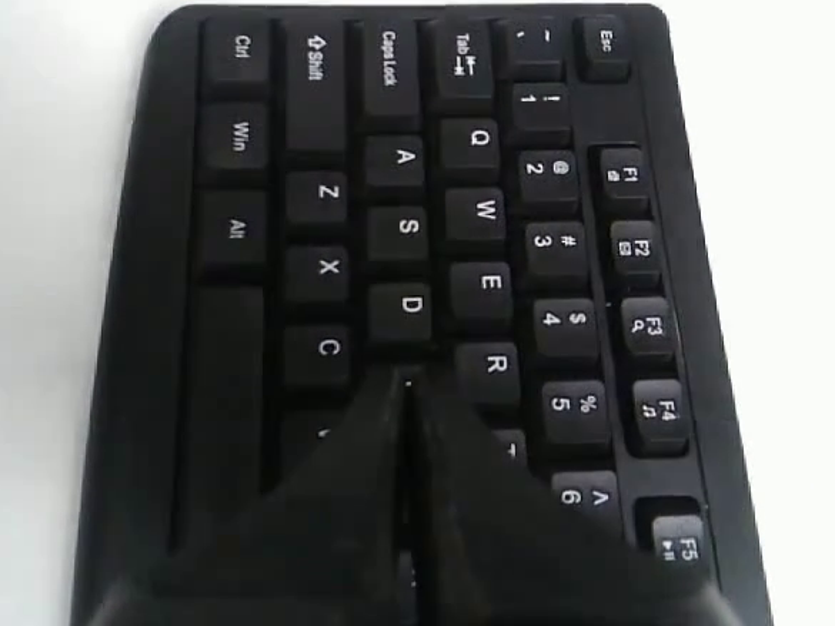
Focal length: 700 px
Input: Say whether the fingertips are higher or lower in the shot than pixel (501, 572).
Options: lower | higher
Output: higher
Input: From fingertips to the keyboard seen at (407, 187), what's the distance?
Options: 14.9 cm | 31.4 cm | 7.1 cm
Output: 7.1 cm
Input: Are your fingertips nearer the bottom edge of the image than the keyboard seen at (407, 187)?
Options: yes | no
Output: yes
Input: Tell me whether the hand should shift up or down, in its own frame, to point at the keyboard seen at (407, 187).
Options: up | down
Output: up
